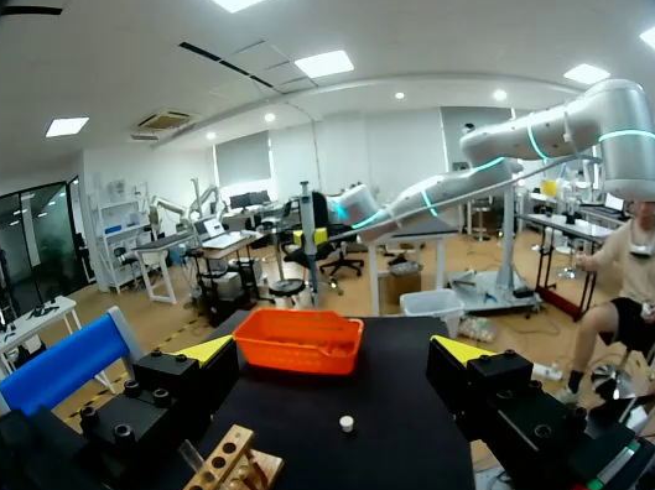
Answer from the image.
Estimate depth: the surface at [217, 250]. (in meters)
2.057 m
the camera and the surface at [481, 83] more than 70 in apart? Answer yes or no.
yes
